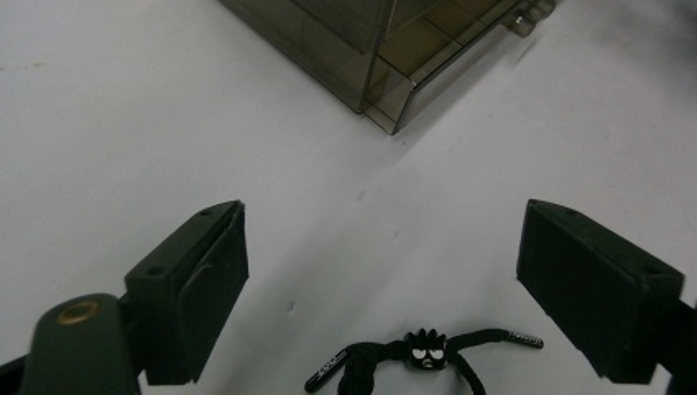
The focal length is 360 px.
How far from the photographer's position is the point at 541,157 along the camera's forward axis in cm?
17.8

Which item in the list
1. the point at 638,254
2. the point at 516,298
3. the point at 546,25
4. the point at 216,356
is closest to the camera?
the point at 638,254

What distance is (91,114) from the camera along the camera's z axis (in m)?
0.151

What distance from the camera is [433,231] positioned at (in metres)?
0.152

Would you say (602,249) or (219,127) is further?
(219,127)

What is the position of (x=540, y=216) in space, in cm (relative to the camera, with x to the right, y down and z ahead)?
(4.6, 0.5, 8.4)

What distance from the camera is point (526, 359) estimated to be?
13.5cm

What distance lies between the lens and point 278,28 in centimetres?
16.6

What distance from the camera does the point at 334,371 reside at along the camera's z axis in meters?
0.122

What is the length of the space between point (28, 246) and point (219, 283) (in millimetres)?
97

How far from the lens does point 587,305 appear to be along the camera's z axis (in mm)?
71

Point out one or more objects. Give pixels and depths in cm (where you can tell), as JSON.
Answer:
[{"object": "strap", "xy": [423, 359], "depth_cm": 12.2}, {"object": "box", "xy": [387, 50]}]

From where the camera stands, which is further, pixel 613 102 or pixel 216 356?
pixel 613 102

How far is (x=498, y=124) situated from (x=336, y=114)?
0.085 m

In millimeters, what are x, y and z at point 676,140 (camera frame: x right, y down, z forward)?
(185, -31, 198)

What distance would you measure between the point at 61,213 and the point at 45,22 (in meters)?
0.102

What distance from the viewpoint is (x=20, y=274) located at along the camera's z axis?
0.121 meters

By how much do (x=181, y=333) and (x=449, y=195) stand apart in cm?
12.6
